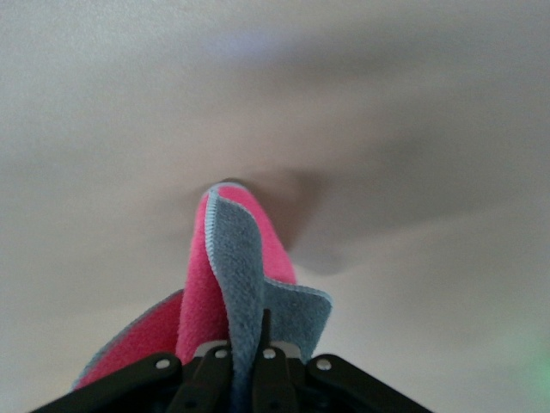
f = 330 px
Which one is farther, camera-wise: point [420, 132] or the cloth at [233, 285]?
Point [420, 132]

Depth to point [290, 114], please.
8.4 inches

Order point [429, 274] and point [137, 335] by distance to the camera: which is closest?
Point [137, 335]

depth check: point [430, 293] vs point [296, 96], which is farther
Point [430, 293]

At what distance from the camera does point [152, 86] appear?
7.9 inches

If you measured straight from point [290, 114] to the cloth at [233, 285] with a ruler, what would you get?
4.8 inches

Judging from the image, how far is point [296, 96] from point [137, 335]?
6.4 inches

